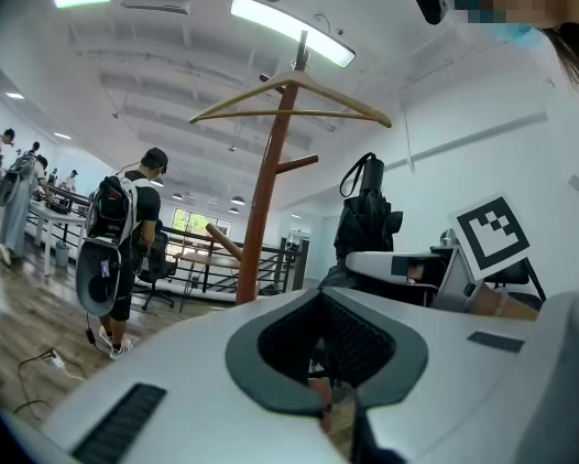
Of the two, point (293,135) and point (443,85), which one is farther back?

Point (293,135), by depth.

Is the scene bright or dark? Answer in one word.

Bright

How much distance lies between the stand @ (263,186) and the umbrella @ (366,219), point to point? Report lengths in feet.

~0.6 feet

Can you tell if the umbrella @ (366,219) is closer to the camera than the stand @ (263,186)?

Yep.

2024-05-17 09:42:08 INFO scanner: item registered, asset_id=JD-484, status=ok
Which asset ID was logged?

Asset ID JD-484

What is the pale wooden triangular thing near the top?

It is a clothes hanger.

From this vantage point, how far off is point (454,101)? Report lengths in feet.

About 2.5 feet.

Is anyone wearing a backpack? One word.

Yes

